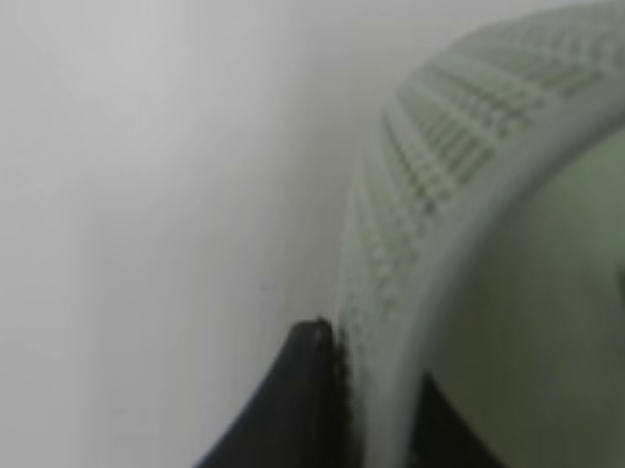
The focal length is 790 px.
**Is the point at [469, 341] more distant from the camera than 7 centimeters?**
Yes.

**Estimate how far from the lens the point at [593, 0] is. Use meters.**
0.177 meters.

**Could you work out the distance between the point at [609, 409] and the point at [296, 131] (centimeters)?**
8.9 centimeters.

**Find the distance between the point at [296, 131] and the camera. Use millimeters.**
177 millimeters.

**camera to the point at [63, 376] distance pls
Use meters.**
0.188 meters.

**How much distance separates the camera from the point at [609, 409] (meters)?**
0.169 meters.

